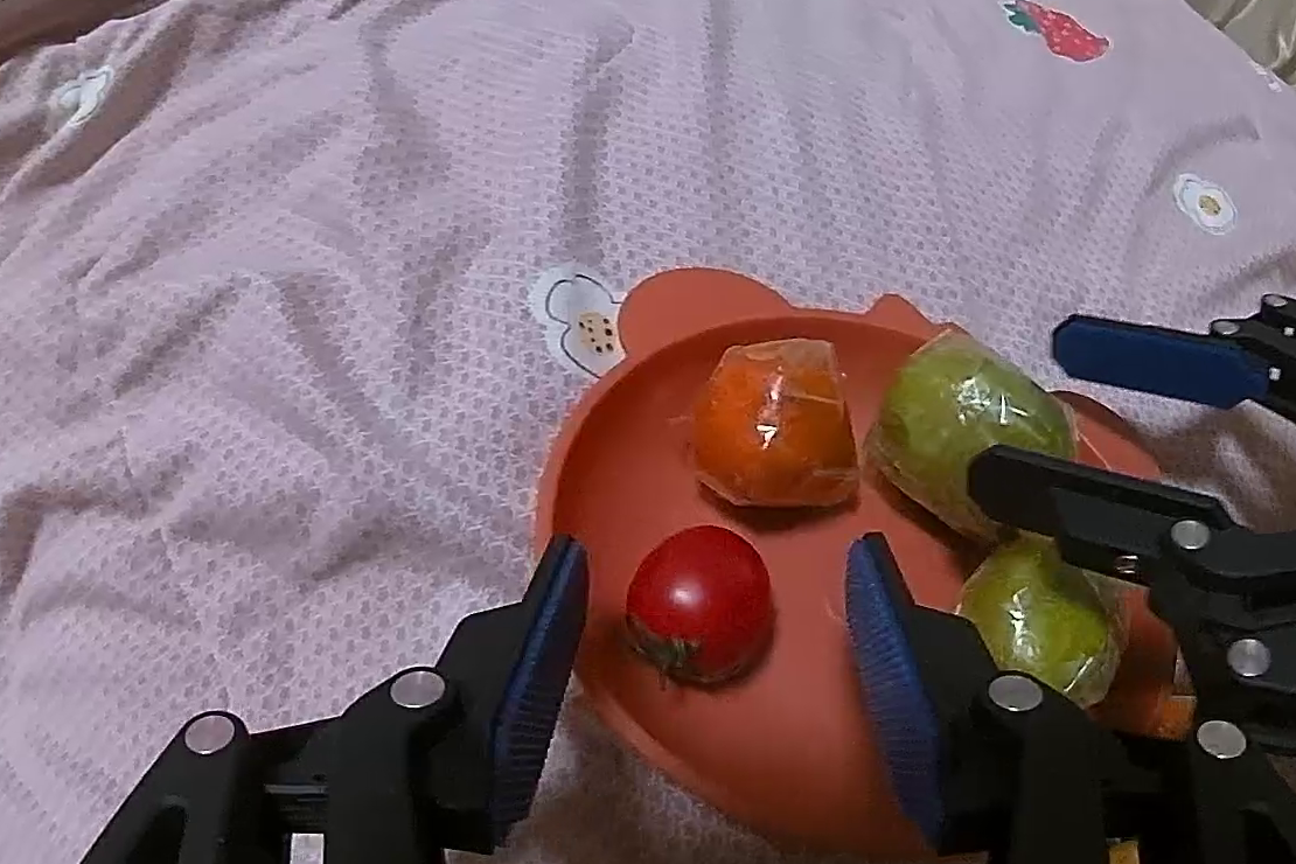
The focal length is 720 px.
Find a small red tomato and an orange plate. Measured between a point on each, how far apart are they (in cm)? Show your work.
Small red tomato: pixel (697, 608), depth ≈ 13.3 cm
Orange plate: pixel (781, 746), depth ≈ 14.1 cm
Offset in the image plane ≈ 4.0 cm
Depth offset = 14.1 - 13.3 = 0.8 cm
Distance = √(offset in the image plane² + depth offset²) = √(4.0² + 0.8²) = 4.1 cm
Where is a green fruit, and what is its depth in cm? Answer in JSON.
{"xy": [956, 398], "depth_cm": 16.3}
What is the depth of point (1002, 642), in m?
0.130
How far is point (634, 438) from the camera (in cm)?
16.5
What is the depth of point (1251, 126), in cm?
30.4
